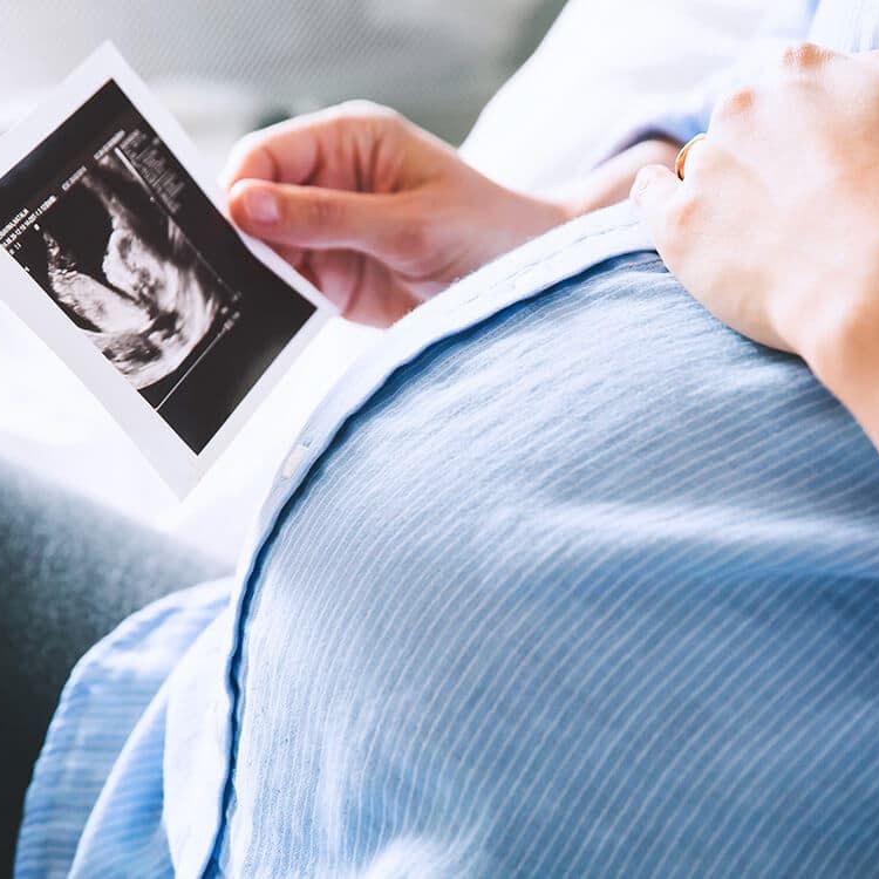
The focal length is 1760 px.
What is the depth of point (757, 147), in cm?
42.6
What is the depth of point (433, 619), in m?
0.387
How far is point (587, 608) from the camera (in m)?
0.379
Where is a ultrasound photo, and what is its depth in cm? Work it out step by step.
Location: (142, 264)
Edge pixels: (43, 141), (247, 390)
Span in the image = √((247 - 43)² + (390 - 141)²) = 322 px
True span ≈ 9.0 cm
Depth = focal length · true span / span in the image = 1760 · 9.0 / 322 = 49.2 cm
